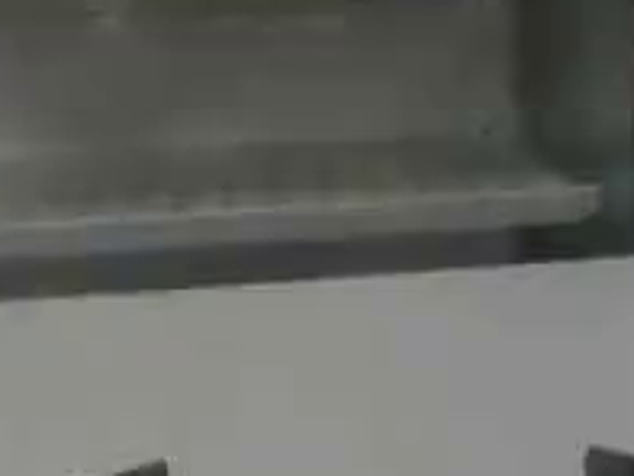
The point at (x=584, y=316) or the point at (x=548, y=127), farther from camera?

The farther one is the point at (x=548, y=127).

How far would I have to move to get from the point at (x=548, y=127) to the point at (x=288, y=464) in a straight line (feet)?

About 3.6 ft, straight-line.

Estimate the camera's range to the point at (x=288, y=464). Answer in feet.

Looks like 1.3 ft.

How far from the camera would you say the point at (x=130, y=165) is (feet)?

4.8 ft or so.

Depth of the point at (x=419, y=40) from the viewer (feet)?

It's roughly 5.0 ft from the lens.

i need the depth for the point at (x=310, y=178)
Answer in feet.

I'd say 4.4 ft.

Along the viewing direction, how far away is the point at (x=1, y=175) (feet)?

Roughly 4.8 ft.

